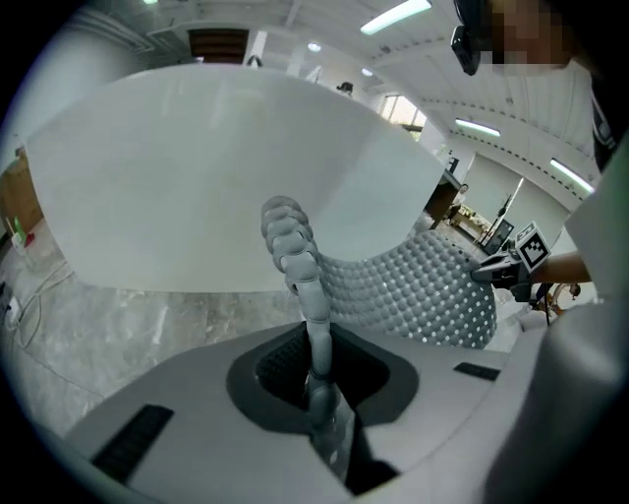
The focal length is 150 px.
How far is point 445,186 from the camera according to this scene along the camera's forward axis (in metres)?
1.478

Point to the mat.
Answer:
[413,286]

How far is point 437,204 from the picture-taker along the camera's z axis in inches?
63.15
